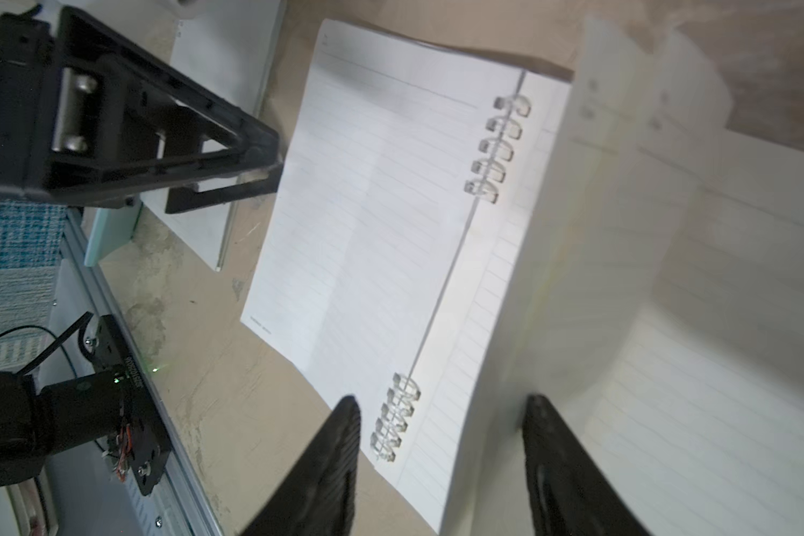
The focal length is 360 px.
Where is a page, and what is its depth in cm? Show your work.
Position in the image: (373, 203)
Edges: (304, 374), (423, 46)
Size in pixels = √((423 - 304)² + (374 - 46)²) = 349 px
True size ≈ 21.3 cm
Depth = focal length × true size / size in pixels = 360 × 21.3 / 349 = 22.0 cm
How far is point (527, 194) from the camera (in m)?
0.168
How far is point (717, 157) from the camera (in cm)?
13.1
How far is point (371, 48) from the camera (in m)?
0.220
